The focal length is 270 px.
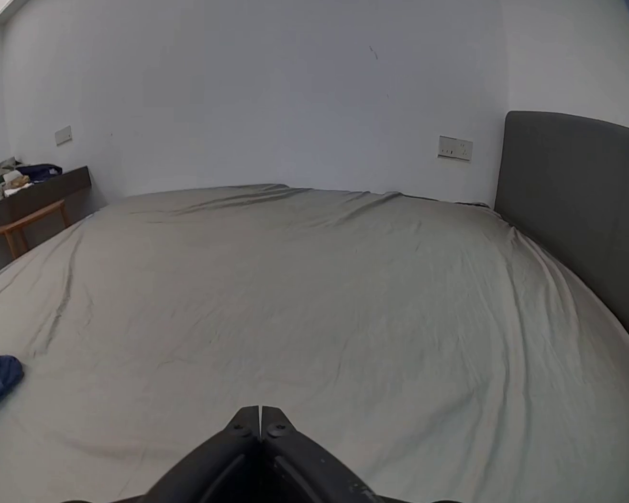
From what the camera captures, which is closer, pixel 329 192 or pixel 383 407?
pixel 383 407

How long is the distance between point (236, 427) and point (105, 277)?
635mm

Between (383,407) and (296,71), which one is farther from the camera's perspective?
(296,71)

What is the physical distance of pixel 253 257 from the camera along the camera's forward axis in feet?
1.987

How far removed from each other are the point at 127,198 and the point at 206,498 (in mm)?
1615

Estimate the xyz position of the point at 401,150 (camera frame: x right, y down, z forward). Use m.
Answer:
(0.404, -0.463, 1.176)

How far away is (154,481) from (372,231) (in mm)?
748

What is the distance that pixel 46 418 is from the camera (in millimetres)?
181

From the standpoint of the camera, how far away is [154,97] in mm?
1087

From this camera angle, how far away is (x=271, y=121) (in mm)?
1154

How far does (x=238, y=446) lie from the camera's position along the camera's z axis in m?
0.068

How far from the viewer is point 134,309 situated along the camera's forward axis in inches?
16.21

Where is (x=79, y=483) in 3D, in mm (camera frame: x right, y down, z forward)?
(-235, 236, 130)

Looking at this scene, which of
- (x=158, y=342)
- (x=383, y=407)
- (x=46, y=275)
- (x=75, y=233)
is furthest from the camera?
(x=75, y=233)

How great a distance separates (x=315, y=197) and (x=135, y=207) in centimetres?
81.1

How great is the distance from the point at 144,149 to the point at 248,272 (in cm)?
117.0

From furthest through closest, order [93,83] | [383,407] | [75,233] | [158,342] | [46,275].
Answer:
1. [93,83]
2. [75,233]
3. [46,275]
4. [158,342]
5. [383,407]

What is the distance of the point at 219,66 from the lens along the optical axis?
3.401 ft

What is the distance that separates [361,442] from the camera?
0.237 metres

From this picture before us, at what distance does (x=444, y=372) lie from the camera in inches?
12.91

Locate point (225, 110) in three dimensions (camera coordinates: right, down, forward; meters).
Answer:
(-0.384, -0.675, 1.132)

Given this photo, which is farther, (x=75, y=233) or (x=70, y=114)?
(x=70, y=114)

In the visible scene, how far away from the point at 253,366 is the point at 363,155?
110.0 cm
